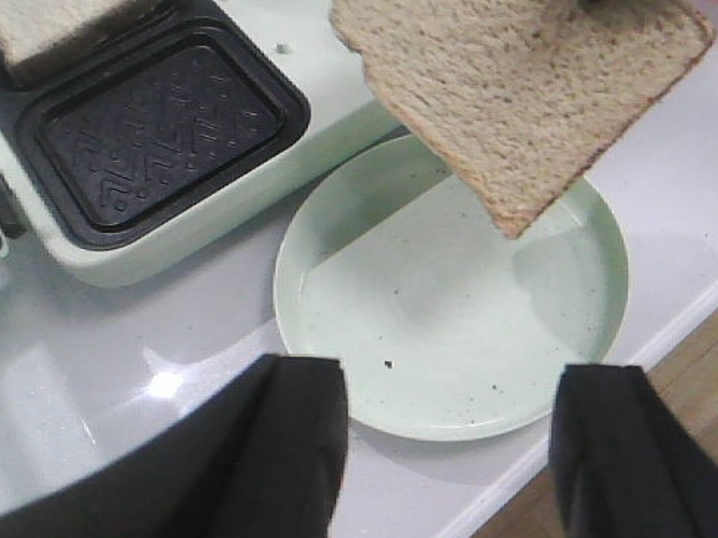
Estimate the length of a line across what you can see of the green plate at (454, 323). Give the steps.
Actual size ~ 17.9 cm
Edge pixels: (278, 253), (613, 339)
Size in the image = sqrt((613 - 278)**2 + (339 - 253)**2) = 346 px
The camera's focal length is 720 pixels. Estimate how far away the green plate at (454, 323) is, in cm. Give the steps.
Depth = focal length * actual size / size in the image = 720 * 17.9 / 346 = 37.2 cm
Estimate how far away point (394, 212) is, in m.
0.414
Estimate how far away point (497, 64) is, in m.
0.278
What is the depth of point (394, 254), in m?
0.400
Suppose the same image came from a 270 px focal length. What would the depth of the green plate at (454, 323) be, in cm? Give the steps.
Depth = focal length * actual size / size in the image = 270 * 17.9 / 346 = 14.0 cm
